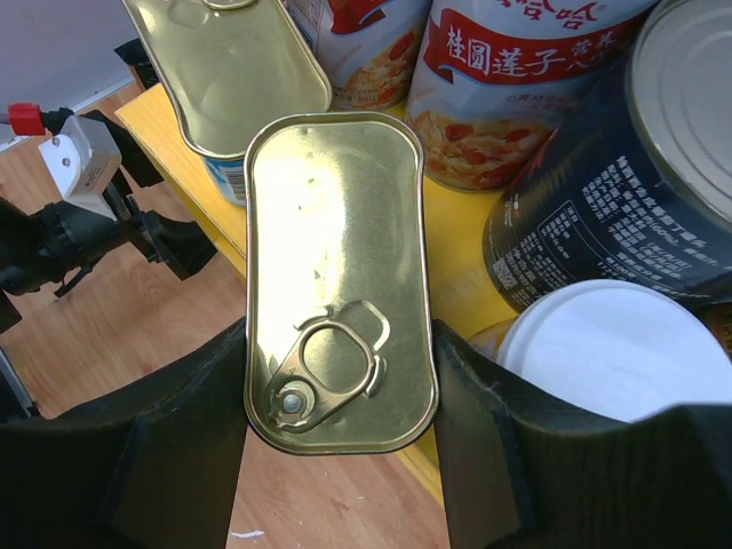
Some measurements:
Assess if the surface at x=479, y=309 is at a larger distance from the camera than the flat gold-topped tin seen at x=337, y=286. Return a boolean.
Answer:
true
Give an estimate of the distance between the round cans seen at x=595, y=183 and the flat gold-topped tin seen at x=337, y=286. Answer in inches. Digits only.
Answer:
2.9
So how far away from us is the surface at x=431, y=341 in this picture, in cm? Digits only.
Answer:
12.1
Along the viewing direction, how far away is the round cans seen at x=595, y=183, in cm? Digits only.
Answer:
11.5
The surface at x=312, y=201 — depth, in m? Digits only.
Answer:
0.128
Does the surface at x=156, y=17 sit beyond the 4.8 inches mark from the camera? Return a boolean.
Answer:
true
